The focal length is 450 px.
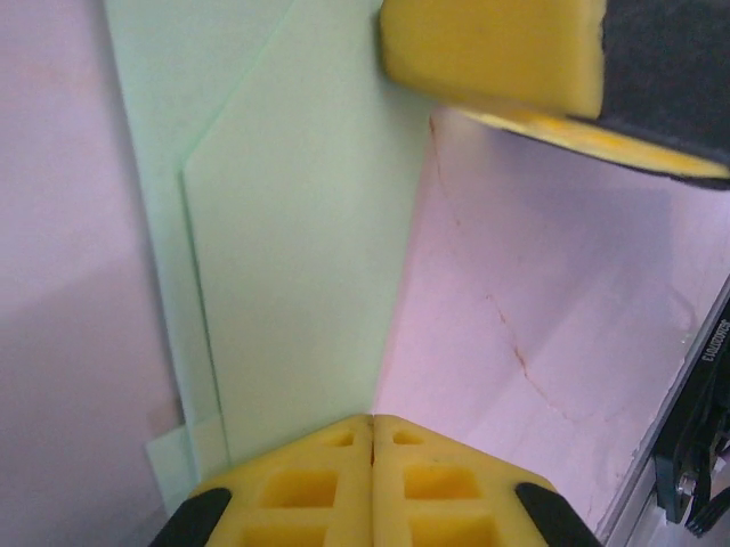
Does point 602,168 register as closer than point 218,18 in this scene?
No

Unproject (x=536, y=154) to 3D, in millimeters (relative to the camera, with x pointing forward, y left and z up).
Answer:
(124, -48, 33)

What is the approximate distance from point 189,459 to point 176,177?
0.044 m

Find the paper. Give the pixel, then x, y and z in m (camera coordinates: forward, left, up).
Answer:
(297, 251), at (0.078, 0.012, 0.004)

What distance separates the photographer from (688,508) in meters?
0.274

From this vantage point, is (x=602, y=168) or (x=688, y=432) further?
(x=688, y=432)

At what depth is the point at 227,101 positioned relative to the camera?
6.7 cm

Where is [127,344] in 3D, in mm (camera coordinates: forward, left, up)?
(62, 33, -10)

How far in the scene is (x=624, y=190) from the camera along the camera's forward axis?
0.168m

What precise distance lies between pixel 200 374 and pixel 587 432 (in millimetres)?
165

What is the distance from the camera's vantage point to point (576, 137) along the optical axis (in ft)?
0.247

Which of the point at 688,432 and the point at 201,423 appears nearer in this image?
the point at 201,423

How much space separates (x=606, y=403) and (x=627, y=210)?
8.1cm

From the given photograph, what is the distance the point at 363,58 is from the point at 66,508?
3.33 inches

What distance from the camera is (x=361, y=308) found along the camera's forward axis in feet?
0.295

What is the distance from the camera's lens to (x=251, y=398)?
3.01 inches

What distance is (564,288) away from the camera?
0.147m

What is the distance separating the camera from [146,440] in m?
0.066
